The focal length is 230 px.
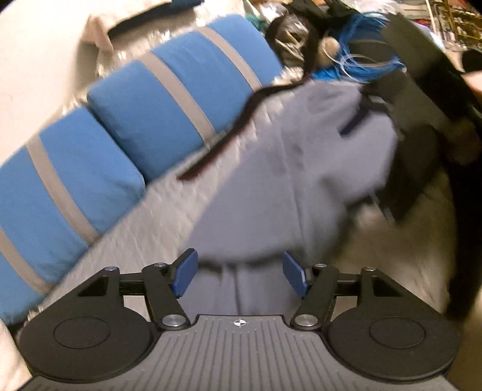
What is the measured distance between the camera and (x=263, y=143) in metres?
0.400

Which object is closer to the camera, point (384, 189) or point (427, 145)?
point (427, 145)

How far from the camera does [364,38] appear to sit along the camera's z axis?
50.8cm

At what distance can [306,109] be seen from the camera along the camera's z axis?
447 millimetres

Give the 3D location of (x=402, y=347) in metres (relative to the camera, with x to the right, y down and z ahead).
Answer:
(0.044, 0.039, 0.040)

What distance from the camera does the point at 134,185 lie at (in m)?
0.498

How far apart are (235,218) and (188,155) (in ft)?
1.073

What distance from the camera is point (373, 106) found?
0.630ft

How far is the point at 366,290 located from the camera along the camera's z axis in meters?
0.073

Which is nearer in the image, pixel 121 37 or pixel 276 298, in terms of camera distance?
pixel 276 298

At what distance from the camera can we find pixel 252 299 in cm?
21.3

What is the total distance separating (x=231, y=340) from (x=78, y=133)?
58.7cm

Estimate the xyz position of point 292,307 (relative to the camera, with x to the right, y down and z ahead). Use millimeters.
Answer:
(48, 96, 191)

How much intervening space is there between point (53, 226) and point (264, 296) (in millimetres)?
487

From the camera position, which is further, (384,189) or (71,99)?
(71,99)

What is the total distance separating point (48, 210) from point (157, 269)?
0.490m

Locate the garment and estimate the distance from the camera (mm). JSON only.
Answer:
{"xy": [271, 186], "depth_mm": 320}

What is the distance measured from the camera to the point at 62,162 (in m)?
0.402
